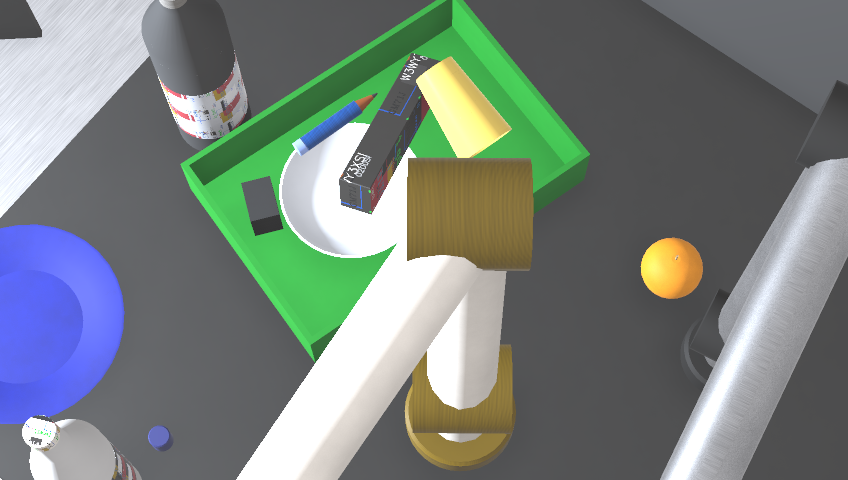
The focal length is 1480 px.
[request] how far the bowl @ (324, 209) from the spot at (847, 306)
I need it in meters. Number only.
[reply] 0.61
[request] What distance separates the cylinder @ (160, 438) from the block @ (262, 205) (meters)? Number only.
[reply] 0.28
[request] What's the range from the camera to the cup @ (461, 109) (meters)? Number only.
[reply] 1.64
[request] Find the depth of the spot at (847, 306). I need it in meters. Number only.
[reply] 1.67
